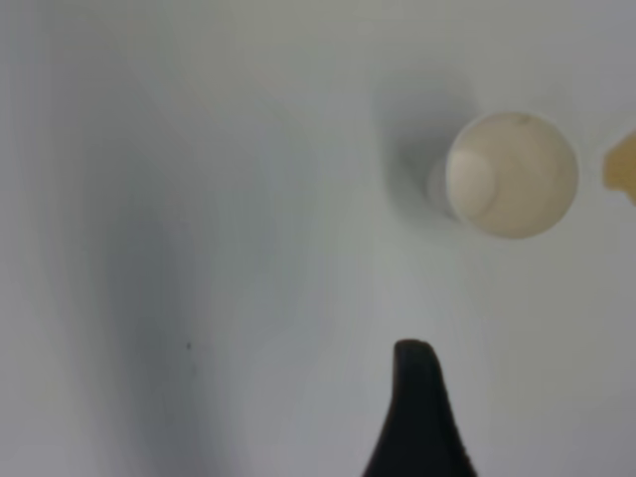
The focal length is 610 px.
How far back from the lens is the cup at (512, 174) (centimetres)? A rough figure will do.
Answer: approximately 50 centimetres
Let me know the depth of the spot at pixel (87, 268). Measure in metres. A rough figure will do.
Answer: approximately 0.51 metres
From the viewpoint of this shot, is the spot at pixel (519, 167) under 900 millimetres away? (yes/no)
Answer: yes
